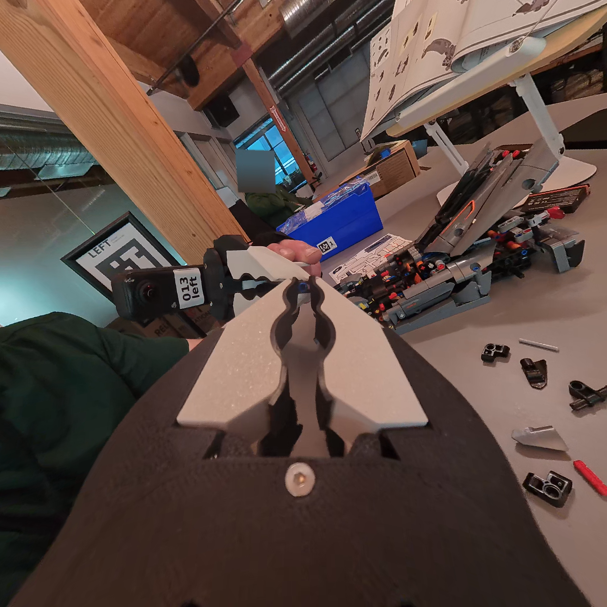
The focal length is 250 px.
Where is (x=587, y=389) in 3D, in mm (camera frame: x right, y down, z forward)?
(173, 53, 155)

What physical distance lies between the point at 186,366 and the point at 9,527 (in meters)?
0.357

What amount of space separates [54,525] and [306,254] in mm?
388

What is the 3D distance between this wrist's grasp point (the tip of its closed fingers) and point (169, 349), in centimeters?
38.6

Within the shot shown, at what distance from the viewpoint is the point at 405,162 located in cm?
92.8

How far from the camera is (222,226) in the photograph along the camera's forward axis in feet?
2.707

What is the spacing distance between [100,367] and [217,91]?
5886mm

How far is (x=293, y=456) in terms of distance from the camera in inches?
9.50

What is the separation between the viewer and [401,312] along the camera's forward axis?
0.901 feet

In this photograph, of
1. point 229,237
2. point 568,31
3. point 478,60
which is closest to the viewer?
point 229,237

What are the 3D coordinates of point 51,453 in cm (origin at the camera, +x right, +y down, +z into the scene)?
(-29.1, 17.3, 29.4)

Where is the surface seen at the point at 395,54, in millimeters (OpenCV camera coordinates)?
(170, -460, 470)

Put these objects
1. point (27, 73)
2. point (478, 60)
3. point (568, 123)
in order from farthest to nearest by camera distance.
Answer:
point (27, 73) → point (568, 123) → point (478, 60)

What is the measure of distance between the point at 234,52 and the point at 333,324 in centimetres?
585.4

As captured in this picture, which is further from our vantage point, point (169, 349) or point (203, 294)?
point (169, 349)

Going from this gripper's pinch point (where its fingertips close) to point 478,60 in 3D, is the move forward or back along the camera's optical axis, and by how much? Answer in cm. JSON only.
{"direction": "forward", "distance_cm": 16.7}

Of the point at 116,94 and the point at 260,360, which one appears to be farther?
the point at 116,94

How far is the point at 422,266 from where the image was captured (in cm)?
28.2

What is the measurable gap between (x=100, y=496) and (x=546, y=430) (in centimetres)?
21.2

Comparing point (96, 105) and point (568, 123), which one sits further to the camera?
point (96, 105)

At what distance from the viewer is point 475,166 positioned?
271 millimetres

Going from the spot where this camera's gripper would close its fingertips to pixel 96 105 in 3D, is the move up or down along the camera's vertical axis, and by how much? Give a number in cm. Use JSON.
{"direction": "up", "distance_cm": 48.8}

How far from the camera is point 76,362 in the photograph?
346mm

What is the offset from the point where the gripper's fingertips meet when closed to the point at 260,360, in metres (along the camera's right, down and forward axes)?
(-0.014, 0.033, -0.072)

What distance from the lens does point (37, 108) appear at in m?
1.963

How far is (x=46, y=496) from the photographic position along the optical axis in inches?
10.84

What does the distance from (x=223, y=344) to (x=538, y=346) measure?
237mm
